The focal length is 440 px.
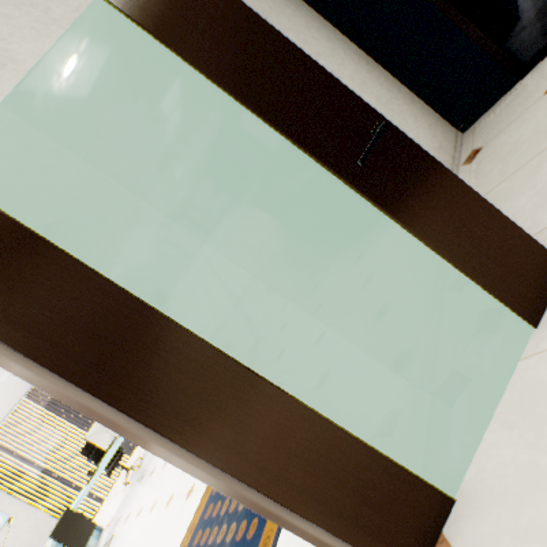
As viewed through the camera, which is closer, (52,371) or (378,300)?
(52,371)

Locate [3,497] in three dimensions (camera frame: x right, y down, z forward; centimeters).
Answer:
(-578, 481, 959)

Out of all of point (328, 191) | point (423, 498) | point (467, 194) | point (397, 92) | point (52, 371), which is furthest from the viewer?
point (397, 92)

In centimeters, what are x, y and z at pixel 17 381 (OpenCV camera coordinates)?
(-516, 218, 903)

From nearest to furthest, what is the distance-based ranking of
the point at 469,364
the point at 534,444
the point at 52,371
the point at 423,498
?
the point at 52,371 → the point at 534,444 → the point at 423,498 → the point at 469,364

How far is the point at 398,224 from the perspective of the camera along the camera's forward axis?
168 cm

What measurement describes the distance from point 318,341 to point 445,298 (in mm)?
1021

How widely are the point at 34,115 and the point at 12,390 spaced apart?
29.9 feet

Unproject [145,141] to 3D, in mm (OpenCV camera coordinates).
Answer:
(-601, -625, 2094)

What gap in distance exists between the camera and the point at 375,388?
2003 millimetres

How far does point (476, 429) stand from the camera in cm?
174

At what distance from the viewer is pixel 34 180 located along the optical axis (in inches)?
67.7

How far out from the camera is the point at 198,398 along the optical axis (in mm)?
1438

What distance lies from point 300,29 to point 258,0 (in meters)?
0.38

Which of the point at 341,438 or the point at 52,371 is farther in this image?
the point at 341,438

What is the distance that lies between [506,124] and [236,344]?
2.85 metres

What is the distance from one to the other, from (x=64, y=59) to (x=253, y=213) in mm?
1137

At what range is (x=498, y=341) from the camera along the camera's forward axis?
1937 millimetres

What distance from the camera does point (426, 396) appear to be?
211cm

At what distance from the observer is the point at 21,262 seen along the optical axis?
136cm

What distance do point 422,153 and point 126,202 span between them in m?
1.23

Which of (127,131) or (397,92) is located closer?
(127,131)

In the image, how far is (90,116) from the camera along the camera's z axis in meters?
2.01
